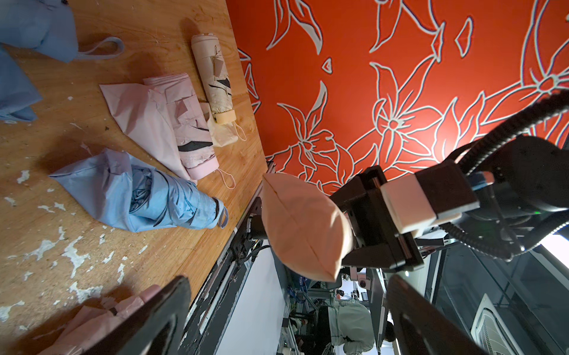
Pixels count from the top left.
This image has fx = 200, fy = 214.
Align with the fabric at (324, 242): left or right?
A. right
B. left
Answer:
A
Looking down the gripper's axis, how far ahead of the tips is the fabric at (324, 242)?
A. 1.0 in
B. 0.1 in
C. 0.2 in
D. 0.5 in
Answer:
A
